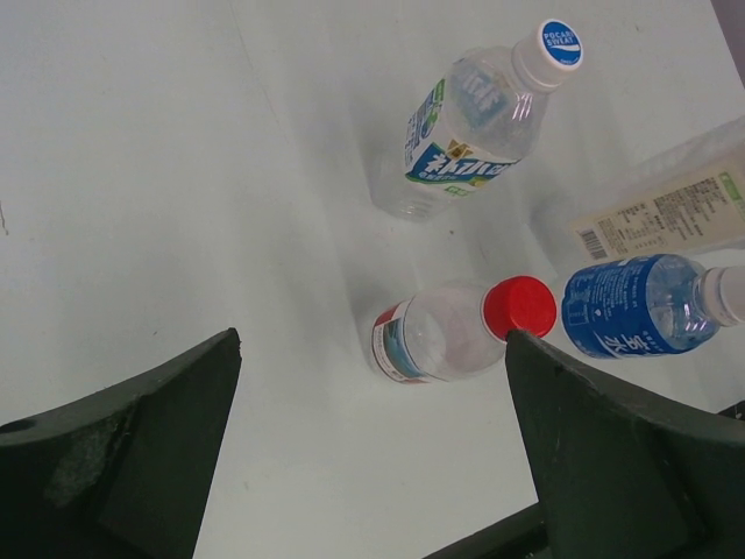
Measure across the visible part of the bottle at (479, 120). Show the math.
Physical span: about 7.0 cm
Edges: (436, 87), (524, 156)
Apparent span = sqrt((524 - 436)^2 + (156 - 87)^2) = 112 px
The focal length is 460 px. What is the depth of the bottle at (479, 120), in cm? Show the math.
Depth = focal length * physical span / apparent span = 460 * 7.0 / 112 = 28.8 cm
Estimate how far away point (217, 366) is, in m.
0.129
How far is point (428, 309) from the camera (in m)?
0.271
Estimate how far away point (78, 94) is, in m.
0.337
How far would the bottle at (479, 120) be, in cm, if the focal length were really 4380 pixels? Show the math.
Depth = focal length * physical span / apparent span = 4380 * 7.0 / 112 = 273.8 cm
